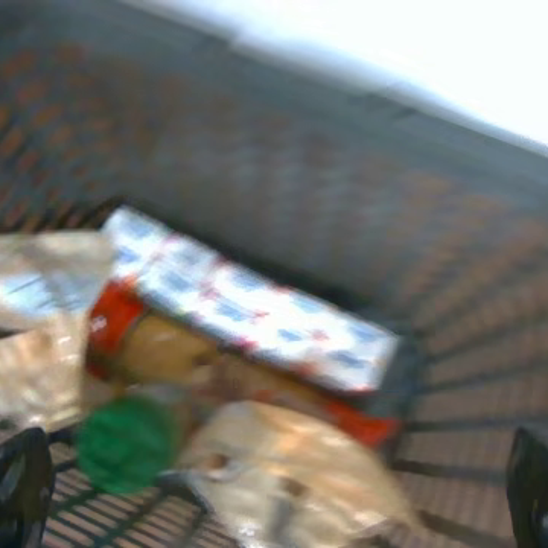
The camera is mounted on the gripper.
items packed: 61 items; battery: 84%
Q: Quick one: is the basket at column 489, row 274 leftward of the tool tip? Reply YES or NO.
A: NO.
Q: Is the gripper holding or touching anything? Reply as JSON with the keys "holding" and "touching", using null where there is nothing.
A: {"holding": null, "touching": null}
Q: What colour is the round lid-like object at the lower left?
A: Green
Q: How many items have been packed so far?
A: So far, 61 items have been packed.
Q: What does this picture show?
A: It is a blurry view down into a dark mesh-sided basket holding several packaged items, with the dark tips of a gripper at the lower left and right edges.
